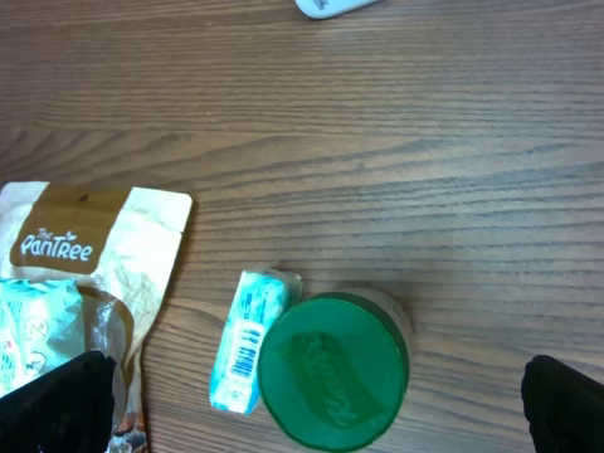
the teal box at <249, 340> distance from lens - 22.2 cm
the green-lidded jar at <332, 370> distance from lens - 17.3 cm
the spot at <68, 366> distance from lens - 8.5 cm
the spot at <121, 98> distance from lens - 32.4 cm
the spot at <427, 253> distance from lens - 24.3 cm
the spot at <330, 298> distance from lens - 17.6 cm
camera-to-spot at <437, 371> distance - 23.6 cm
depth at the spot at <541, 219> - 22.5 cm
